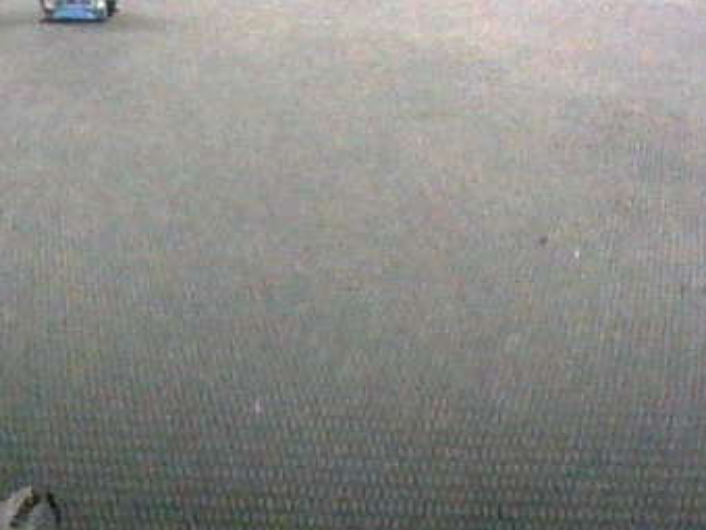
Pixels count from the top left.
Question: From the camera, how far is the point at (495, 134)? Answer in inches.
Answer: 11.0 inches

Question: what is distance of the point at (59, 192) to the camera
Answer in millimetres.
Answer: 227 millimetres

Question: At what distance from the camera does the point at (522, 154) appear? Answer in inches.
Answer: 10.4 inches

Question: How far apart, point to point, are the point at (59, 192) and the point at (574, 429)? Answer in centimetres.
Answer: 15.0 centimetres

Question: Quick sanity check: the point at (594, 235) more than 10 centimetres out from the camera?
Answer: yes

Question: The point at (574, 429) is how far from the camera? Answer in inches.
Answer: 6.2 inches

